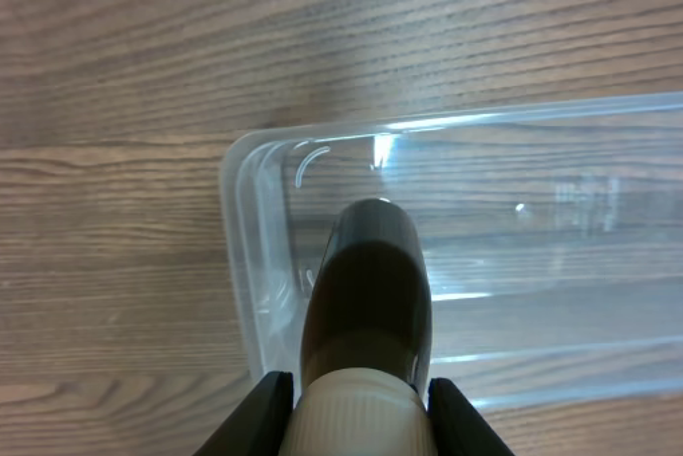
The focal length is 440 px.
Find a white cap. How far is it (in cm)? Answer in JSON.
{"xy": [359, 433], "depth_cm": 7.3}
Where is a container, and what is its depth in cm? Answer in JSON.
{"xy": [593, 207], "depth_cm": 27.8}
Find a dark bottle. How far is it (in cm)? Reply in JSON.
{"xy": [368, 326], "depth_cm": 10.2}
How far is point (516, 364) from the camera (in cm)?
31.1
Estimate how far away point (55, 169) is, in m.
0.26
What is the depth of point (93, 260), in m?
0.28
